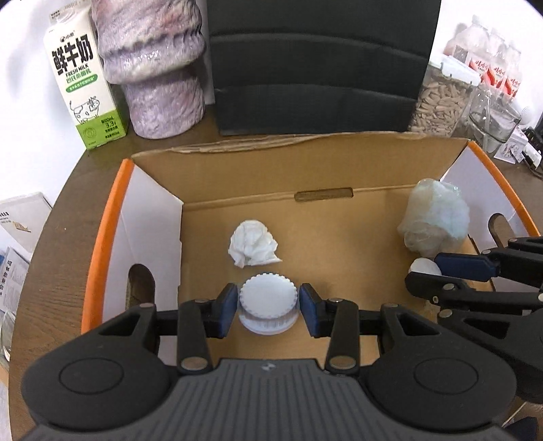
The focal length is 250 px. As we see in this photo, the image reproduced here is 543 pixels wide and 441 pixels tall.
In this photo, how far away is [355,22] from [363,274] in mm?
257

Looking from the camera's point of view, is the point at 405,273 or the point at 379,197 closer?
the point at 405,273

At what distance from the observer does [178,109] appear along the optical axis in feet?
0.929

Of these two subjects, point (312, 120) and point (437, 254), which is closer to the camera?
point (437, 254)

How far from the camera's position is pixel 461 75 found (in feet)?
0.711

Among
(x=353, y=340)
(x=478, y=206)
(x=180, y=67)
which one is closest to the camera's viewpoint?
(x=353, y=340)

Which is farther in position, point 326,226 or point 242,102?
point 242,102

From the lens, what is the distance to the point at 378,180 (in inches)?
9.28

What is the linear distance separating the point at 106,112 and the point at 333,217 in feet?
1.083

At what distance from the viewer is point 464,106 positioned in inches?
10.43

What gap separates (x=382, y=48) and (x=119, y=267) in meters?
0.325

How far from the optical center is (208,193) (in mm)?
220

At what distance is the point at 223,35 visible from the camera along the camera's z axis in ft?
0.674

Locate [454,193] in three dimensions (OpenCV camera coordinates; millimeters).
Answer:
(152, -28, 167)

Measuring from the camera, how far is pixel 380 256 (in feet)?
0.653

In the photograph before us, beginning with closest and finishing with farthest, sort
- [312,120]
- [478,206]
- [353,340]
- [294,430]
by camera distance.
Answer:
[294,430] < [353,340] < [478,206] < [312,120]

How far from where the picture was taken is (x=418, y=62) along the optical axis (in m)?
0.217

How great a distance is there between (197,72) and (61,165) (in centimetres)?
43.3

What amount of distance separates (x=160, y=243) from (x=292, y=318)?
109mm

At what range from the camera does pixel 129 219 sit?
5.99 inches

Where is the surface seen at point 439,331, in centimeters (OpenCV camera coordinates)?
(5.7, 3.5, 6.6)

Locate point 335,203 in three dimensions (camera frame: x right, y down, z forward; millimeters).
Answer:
(61, -22, 232)

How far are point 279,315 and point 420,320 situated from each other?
8.4cm
